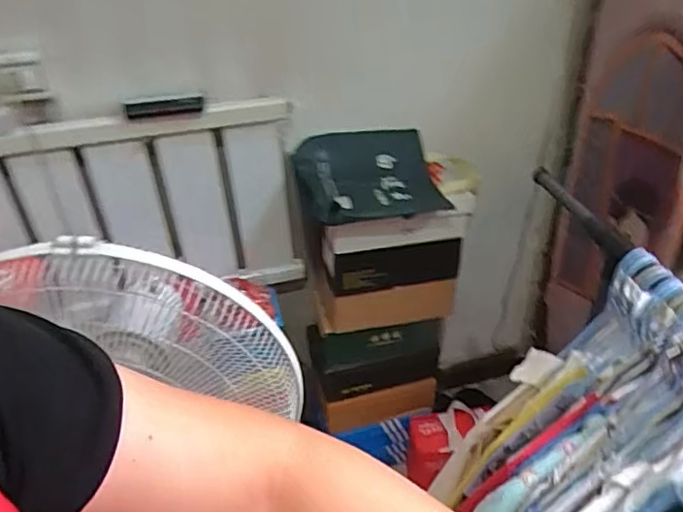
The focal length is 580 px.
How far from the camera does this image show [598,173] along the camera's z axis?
146.9cm

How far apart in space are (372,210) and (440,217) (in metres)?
0.169

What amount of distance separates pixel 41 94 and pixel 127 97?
0.550 feet

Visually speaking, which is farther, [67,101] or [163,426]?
[67,101]

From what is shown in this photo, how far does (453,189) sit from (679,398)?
33.90 inches

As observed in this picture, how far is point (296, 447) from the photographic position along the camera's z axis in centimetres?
38.1

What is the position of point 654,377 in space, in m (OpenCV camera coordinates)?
(0.340, 0.133, 0.607)

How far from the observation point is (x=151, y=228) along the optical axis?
1331 mm

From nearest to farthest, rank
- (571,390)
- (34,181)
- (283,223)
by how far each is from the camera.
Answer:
1. (571,390)
2. (34,181)
3. (283,223)

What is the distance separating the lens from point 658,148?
4.439 feet

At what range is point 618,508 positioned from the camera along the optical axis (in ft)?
1.781

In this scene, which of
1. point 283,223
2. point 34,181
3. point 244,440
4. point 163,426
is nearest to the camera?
point 163,426

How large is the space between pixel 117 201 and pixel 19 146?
0.672 ft

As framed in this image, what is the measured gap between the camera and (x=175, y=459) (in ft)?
1.054

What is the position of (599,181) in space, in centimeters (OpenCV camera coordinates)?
(67.7, -19.5, 147.7)

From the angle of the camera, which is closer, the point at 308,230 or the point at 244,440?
the point at 244,440

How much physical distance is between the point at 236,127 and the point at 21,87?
0.407m

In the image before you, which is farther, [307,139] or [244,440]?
[307,139]

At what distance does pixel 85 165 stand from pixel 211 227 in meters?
0.289

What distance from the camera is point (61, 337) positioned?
30.9 centimetres

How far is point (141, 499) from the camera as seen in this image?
320 millimetres

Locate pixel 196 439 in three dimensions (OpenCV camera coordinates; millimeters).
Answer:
(-82, 104, 334)

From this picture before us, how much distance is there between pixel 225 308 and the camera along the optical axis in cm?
72.2
